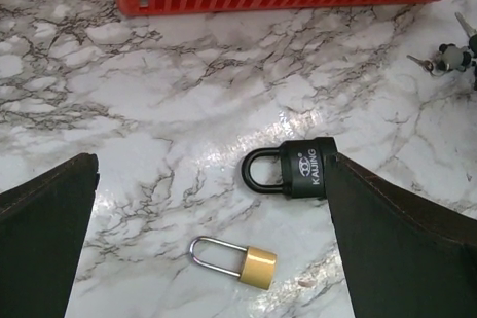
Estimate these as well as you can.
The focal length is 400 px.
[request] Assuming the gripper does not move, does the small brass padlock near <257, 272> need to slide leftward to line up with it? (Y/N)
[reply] Y.
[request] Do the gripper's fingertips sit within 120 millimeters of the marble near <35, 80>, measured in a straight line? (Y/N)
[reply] N.
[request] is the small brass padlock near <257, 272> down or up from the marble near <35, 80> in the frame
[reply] Down.
